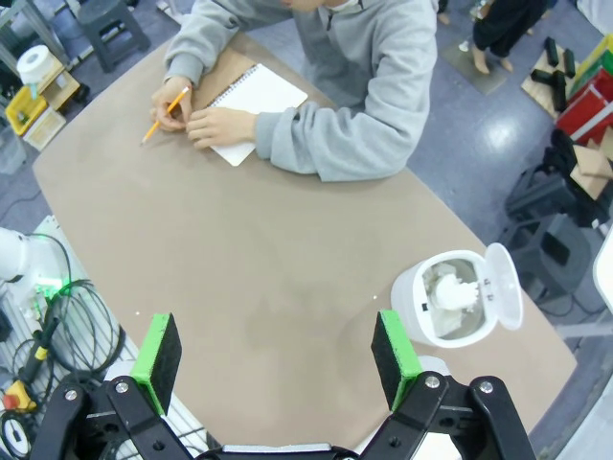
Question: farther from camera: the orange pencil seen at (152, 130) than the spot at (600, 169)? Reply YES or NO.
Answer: NO

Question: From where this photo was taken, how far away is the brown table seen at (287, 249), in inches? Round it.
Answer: 24 in, roughly.

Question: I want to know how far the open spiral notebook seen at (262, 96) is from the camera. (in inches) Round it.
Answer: 26 in.

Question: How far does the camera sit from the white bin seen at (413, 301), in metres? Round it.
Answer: 0.45 m from the camera.

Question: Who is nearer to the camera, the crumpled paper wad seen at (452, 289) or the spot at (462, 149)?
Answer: the crumpled paper wad seen at (452, 289)

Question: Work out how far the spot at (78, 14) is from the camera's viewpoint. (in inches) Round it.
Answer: Estimated at 54 in.

